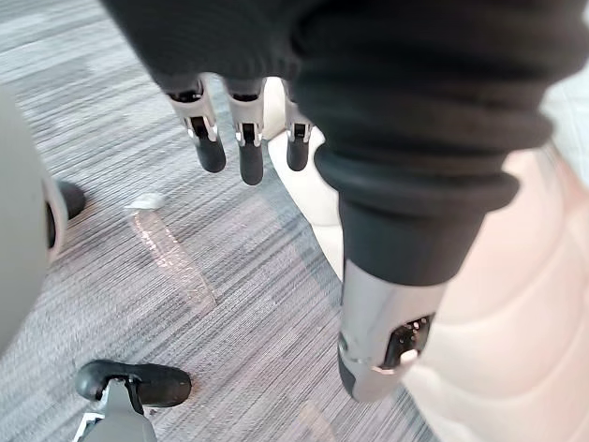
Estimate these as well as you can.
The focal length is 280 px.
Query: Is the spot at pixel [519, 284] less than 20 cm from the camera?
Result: no
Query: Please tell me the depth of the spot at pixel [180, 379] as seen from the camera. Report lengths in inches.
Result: Roughly 21 in from the viewpoint.
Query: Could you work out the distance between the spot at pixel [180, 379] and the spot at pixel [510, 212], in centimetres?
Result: I'd say 61 cm.
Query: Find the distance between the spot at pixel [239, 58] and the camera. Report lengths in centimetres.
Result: The spot at pixel [239, 58] sits about 7 cm away.
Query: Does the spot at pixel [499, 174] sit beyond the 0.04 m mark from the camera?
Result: yes
